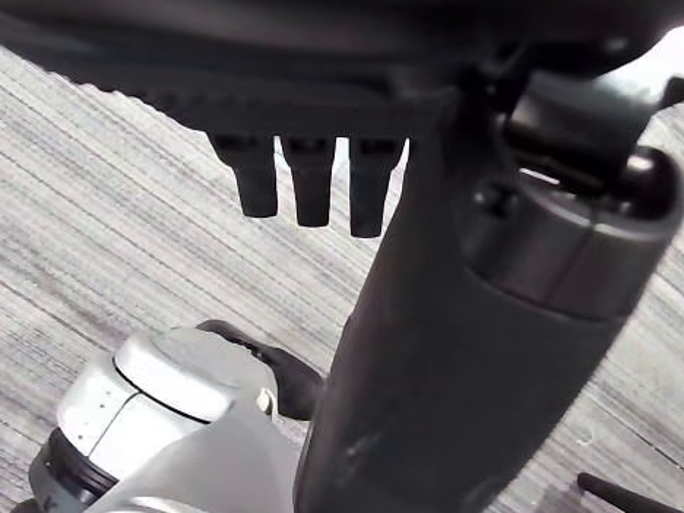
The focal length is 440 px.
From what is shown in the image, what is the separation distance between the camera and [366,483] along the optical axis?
0.09 meters

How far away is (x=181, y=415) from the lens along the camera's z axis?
0.24m

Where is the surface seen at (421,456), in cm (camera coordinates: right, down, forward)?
(1.5, 3.7, 8.0)

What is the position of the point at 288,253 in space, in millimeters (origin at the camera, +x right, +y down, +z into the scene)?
(-76, -3, 622)

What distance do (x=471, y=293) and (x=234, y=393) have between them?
233 millimetres

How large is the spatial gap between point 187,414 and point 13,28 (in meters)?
0.23

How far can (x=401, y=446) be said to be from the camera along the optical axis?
80 mm

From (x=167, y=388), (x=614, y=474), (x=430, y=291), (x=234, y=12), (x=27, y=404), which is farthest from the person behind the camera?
(x=614, y=474)

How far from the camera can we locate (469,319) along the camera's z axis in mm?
62

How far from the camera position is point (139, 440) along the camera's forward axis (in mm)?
237

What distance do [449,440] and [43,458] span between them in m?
0.26

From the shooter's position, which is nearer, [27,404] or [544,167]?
[544,167]

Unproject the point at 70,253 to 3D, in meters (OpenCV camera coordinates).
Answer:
(-0.344, -0.003, 0.566)

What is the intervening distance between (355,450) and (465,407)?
0.095 ft

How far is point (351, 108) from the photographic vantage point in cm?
6.2

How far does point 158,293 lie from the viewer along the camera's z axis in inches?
22.88

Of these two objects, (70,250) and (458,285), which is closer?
(458,285)

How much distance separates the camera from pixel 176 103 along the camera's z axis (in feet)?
0.22

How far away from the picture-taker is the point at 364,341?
0.276ft

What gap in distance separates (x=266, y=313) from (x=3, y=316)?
314 millimetres

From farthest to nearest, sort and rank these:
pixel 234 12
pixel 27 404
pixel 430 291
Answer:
1. pixel 27 404
2. pixel 430 291
3. pixel 234 12

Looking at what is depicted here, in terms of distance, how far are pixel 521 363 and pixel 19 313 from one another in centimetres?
64.3

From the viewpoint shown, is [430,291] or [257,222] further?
[257,222]
